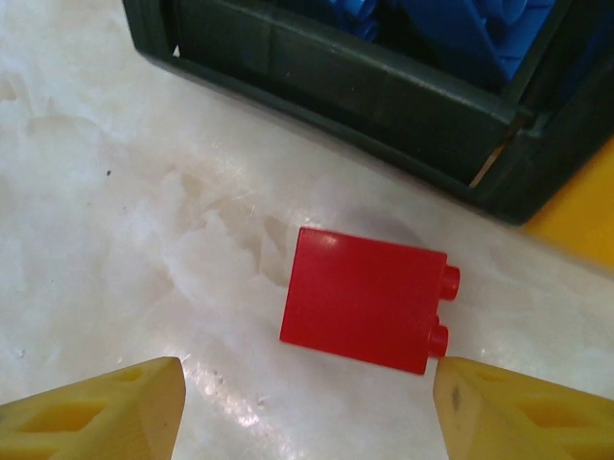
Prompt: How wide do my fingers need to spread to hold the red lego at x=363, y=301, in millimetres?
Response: roughly 38 mm

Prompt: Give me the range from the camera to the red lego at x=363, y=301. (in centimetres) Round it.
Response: 10 cm from the camera.

